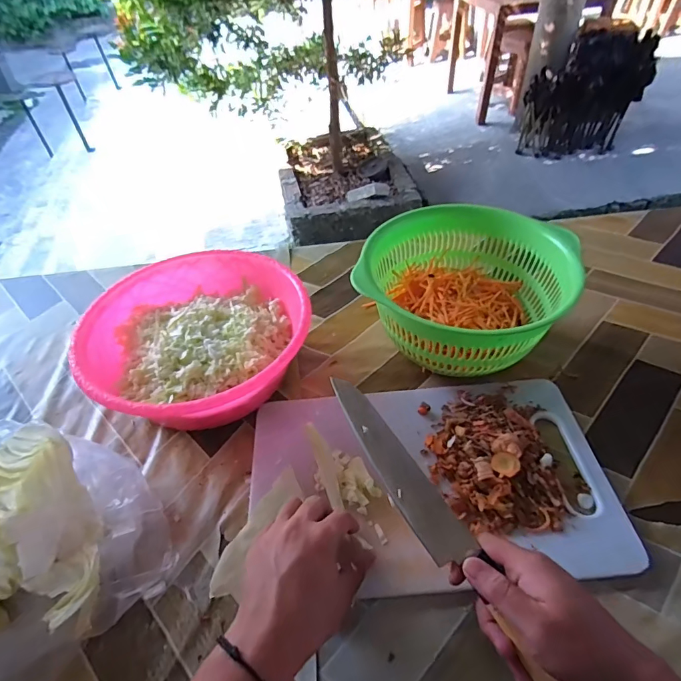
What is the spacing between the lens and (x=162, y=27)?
4.837ft

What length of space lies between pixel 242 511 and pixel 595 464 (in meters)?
0.334

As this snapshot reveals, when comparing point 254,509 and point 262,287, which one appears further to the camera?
point 262,287

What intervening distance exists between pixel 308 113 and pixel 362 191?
0.674 metres

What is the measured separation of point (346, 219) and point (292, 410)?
1.828 meters

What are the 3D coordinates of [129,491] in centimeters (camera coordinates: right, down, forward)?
(-19.2, 13.8, 39.8)

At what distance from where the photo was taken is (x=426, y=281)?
54.1 centimetres

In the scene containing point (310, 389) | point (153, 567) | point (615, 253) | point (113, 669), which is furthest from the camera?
point (615, 253)

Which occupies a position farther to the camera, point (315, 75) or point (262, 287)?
point (315, 75)

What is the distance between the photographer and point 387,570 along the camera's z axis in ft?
1.183

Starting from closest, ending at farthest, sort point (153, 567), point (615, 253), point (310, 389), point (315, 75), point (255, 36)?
point (153, 567) → point (310, 389) → point (615, 253) → point (255, 36) → point (315, 75)

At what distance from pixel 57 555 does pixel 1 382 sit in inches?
11.45

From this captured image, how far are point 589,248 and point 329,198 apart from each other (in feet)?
5.766

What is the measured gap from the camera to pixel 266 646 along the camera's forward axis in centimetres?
26.4

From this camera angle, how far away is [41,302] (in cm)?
63.7

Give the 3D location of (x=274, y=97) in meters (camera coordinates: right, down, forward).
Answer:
(-0.369, -1.350, 2.426)

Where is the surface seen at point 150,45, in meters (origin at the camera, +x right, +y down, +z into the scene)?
(-0.643, -0.998, 1.480)

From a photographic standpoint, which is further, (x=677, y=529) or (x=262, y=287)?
(x=262, y=287)

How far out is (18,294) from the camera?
65.3 centimetres

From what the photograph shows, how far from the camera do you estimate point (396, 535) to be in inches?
14.89

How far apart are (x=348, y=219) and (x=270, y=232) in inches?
22.86

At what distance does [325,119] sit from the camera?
246.4 cm

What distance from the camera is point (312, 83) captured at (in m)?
2.468
